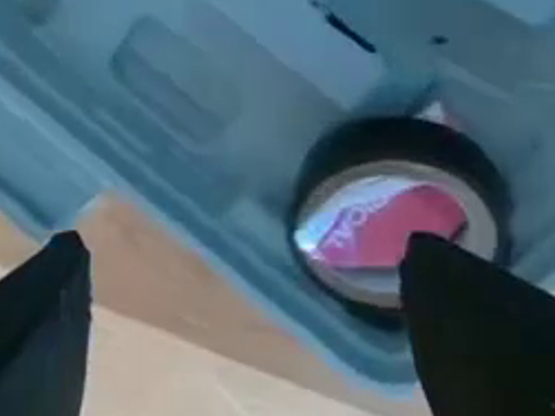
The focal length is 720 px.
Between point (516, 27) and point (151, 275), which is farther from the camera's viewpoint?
point (151, 275)

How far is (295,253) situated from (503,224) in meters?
0.040

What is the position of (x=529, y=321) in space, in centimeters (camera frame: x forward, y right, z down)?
(8.0, 2.6, 1.2)

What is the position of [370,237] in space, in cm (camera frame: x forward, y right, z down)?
(14.3, 1.8, 0.5)

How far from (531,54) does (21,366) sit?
0.110 m

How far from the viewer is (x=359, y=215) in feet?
0.463

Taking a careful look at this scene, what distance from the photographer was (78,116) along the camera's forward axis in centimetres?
16.0

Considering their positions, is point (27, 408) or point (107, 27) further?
point (107, 27)

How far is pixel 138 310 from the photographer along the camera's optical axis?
7.67 inches

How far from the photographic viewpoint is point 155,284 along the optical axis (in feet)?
0.624

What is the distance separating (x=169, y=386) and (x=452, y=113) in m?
0.110

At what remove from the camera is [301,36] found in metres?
0.146

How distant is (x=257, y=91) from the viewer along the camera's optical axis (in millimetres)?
152

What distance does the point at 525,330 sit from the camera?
0.079m

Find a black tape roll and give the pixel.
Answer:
(399, 222)

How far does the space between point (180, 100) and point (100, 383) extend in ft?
0.313

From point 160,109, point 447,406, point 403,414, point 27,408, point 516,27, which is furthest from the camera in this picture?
point 403,414

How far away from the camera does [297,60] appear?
0.485ft
